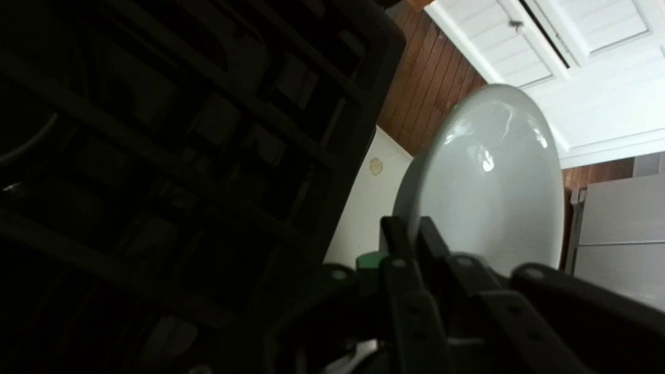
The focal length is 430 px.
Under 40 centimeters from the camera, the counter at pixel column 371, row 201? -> yep
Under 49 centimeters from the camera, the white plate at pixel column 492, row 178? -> yep
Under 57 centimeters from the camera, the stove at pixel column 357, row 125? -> yep
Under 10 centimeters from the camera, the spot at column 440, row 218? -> nope
